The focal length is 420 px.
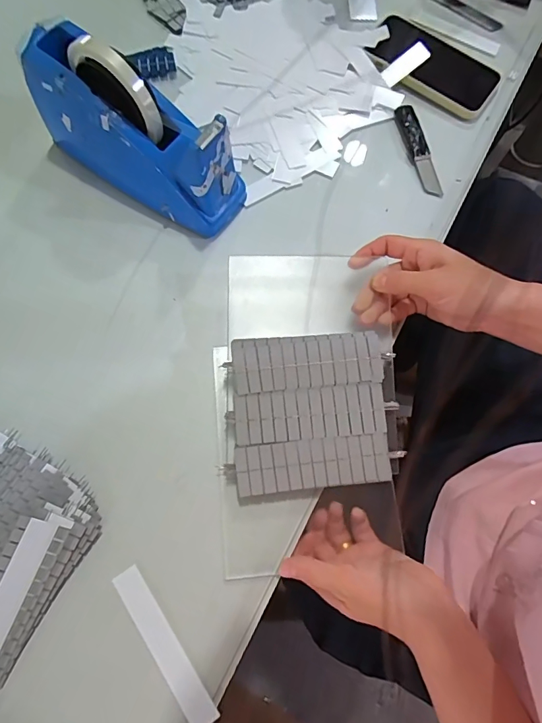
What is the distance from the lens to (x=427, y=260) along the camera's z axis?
1.230ft

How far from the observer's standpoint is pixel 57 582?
33.2cm

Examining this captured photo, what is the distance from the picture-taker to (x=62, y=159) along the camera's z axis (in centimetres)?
45.8

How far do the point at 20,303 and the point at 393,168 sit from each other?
0.418 meters

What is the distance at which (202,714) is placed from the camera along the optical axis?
1.032ft

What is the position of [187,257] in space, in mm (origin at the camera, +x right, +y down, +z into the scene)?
(-85, -106, 433)

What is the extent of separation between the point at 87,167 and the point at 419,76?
0.396 metres

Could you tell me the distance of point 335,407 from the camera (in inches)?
14.16

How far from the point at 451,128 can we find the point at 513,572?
0.469 metres

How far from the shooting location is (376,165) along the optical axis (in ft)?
1.561

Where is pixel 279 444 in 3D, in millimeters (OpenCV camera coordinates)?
(7, 69, 351)

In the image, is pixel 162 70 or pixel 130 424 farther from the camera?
pixel 162 70

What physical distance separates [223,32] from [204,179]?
27.2 cm

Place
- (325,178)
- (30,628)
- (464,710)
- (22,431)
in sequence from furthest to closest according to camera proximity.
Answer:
(325,178), (22,431), (30,628), (464,710)

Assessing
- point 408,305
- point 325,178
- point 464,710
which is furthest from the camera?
point 325,178

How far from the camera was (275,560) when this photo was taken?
1.148 feet

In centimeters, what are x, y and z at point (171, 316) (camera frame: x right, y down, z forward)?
(-9.7, -4.3, 41.3)

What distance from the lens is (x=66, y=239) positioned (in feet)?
1.434

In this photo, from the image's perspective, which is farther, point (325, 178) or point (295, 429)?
point (325, 178)

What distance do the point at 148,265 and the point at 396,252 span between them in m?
0.246

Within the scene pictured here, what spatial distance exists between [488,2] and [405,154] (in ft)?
0.959

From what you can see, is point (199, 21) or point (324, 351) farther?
point (199, 21)

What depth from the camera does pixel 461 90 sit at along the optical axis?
502mm
